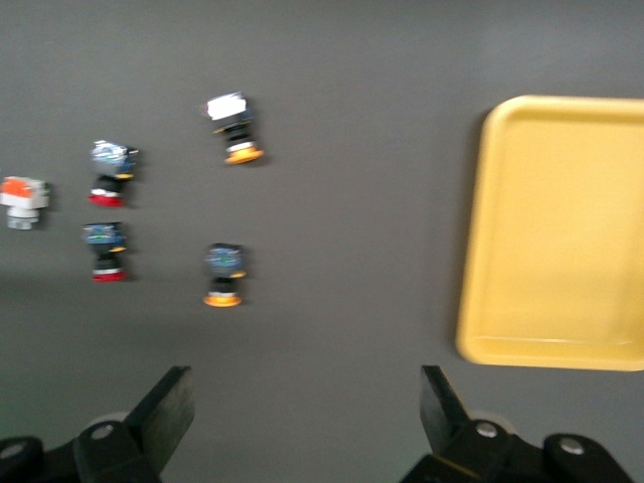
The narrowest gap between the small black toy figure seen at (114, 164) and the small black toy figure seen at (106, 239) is 2.3 cm.
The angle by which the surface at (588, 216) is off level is 1 deg.
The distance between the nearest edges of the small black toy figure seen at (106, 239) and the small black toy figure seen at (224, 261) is 11.0 cm.
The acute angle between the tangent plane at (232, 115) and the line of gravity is 88 deg.
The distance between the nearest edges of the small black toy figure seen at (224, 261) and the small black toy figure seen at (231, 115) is 10.1 cm.
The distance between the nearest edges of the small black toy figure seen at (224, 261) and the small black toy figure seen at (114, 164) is 12.2 cm.
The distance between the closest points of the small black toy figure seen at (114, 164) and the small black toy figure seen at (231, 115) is 10.4 cm.
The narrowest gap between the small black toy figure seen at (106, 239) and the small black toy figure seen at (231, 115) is 16.8 cm.
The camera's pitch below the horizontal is 77 deg.
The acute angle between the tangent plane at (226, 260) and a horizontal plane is 11 deg.
